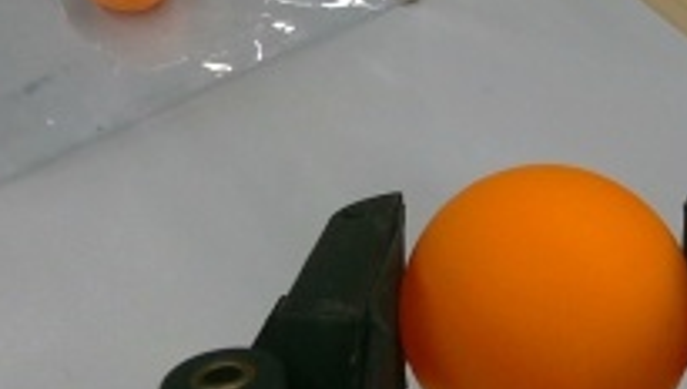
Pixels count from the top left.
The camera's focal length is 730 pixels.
Q1. Please determine whether the orange ball at column 547, row 310 is closer to the camera than point column 557, row 18. Return JSON.
A1. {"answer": true}

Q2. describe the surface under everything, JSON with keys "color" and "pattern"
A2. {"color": "light grey", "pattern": "plain"}

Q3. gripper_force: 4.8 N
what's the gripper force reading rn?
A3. 4.8 N

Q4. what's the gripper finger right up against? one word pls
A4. Ball

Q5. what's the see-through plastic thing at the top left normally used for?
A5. It's a clear bag, normally used for holding or packaging small items.

